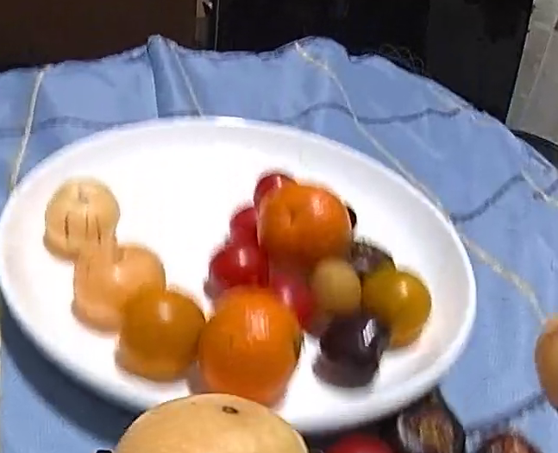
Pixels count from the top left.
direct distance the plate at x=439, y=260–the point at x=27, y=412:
0.237 m
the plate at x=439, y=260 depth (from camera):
0.305 m
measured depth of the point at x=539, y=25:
1.540 m
